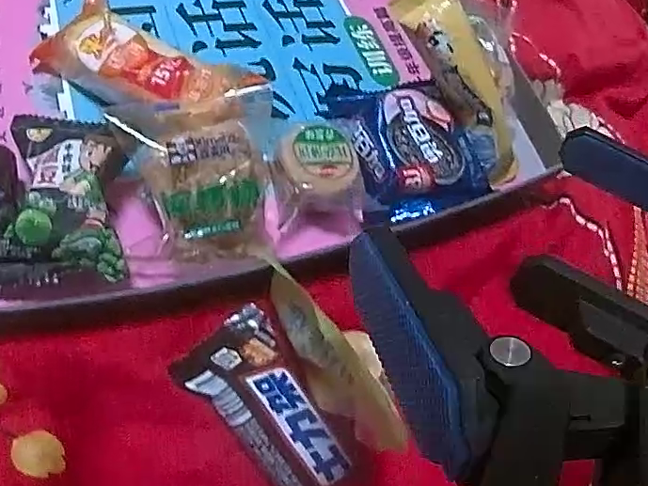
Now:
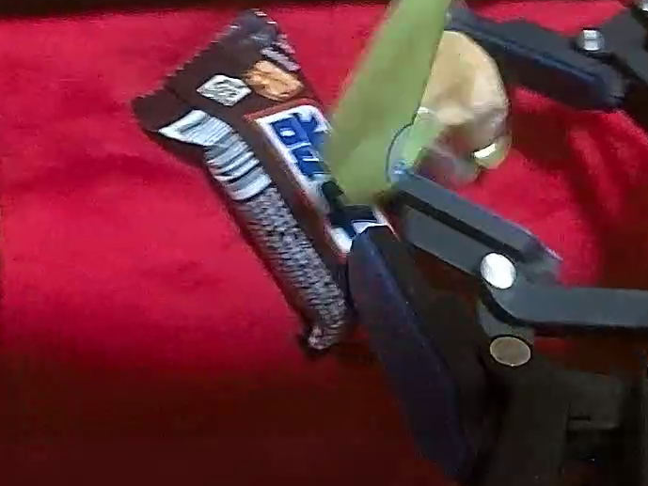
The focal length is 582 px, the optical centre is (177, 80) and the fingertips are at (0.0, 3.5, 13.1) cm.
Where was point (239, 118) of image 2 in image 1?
[233, 378]
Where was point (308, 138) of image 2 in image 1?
[278, 389]
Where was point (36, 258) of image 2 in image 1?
[92, 474]
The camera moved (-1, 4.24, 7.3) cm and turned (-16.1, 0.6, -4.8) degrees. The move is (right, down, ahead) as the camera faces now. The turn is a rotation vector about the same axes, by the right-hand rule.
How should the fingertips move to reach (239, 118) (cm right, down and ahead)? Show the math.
Match in image 1: (233, 378)
Lens distortion: too large to triangulate
Estimated depth ~ 12.6 cm
Right of the camera = (x - centre x) * depth / focal length = (239 - 177) * 12.6 / 582 = 1.3 cm
Down from the camera = (y - centre y) * depth / focal length = (118 - 80) * 12.6 / 582 = 0.8 cm
Offset = (right, down, depth) - fingertips = (1.3, 0.8, 12.6) - (0.0, 3.5, 13.1) = (1.3, -2.7, -0.5) cm
Would closing now pinch that exact spot? no
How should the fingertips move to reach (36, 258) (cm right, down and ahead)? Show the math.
Match in image 1: (92, 474)
Lens distortion: too large to triangulate
Estimated depth ~ 11.6 cm
Right of the camera ~ -3.0 cm
Down from the camera ~ 3.8 cm
Offset = (right, down, depth) - fingertips = (-3.0, 3.8, 11.6) - (0.0, 3.5, 13.1) = (-3.0, 0.3, -1.5) cm
Would closing now pinch that exact spot? maybe
